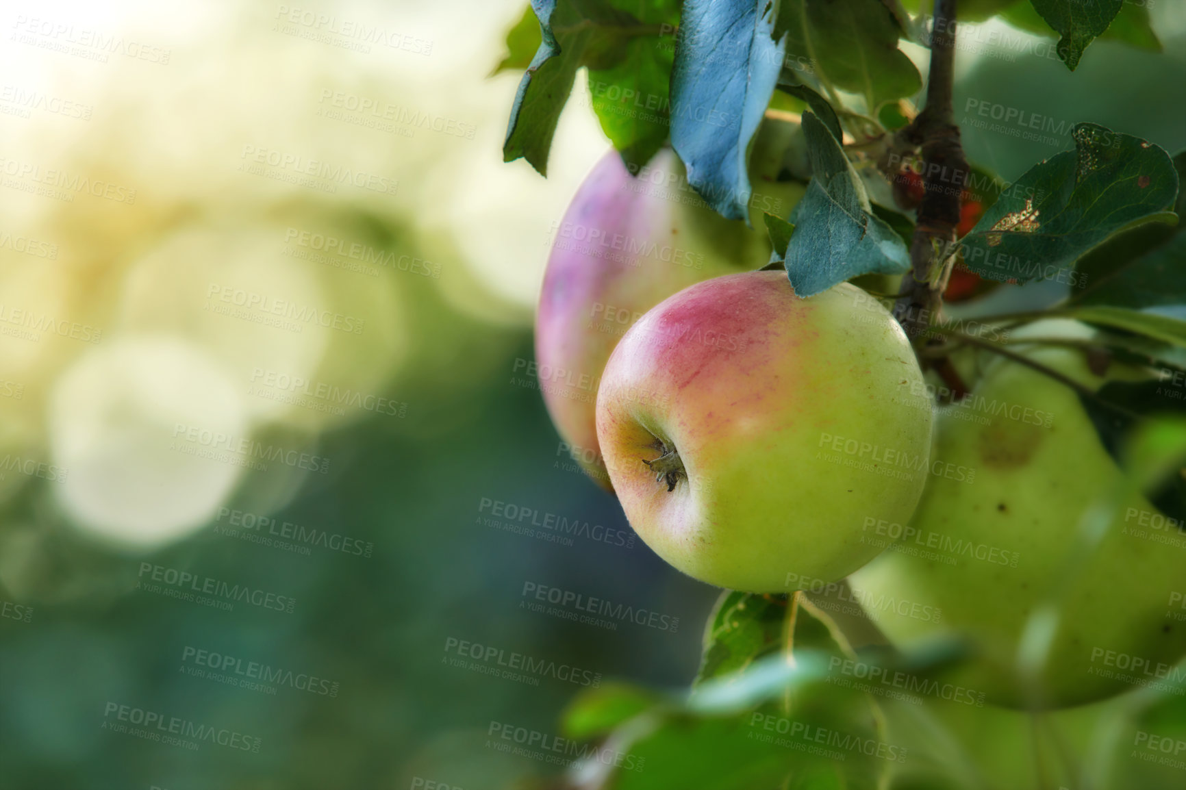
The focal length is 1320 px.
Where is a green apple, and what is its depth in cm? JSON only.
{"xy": [630, 275], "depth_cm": 31.7}
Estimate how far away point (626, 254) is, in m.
0.319
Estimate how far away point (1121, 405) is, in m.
0.308
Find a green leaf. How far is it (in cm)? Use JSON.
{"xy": [837, 224], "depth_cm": 25.0}
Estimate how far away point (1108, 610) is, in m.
0.307
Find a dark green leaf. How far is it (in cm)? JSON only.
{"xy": [1071, 207], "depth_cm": 27.0}
